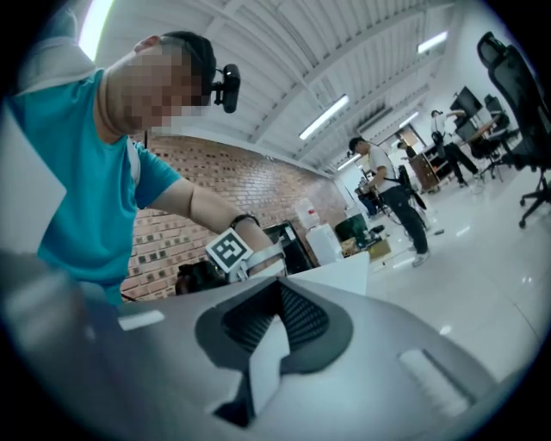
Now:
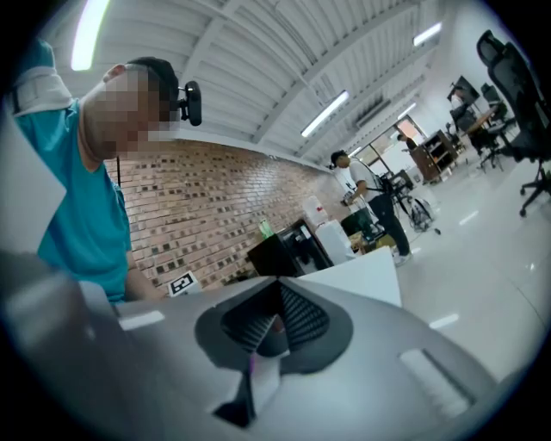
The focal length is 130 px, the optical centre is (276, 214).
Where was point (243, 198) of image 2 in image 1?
[232, 196]
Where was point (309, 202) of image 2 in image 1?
[301, 205]
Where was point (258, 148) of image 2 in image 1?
[255, 148]
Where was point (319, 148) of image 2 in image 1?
[318, 152]
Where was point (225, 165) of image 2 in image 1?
[219, 163]
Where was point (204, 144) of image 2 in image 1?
[199, 140]
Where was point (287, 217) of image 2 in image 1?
[278, 218]
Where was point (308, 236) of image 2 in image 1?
[293, 238]
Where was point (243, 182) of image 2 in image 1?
[234, 180]
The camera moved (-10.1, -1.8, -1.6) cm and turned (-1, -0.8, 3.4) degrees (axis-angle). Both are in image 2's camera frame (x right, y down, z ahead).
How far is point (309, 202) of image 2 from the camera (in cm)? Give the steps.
Match in image 1: (301, 205)
Lens distortion: small
Corrected for the turn = (301, 205) rotated by (1, 0.8, -3.4) degrees = (302, 201)
Disparity in x = 302 - 309 = -7 px, too small to triangulate
Depth ≈ 179.2 cm
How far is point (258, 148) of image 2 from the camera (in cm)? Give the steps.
Match in image 1: (255, 148)
Lens distortion: small
Corrected for the turn = (255, 148) rotated by (1, 0.8, -3.4) degrees = (253, 147)
Disparity in x = 253 - 258 = -5 px, too small to triangulate
Depth ≈ 218.2 cm
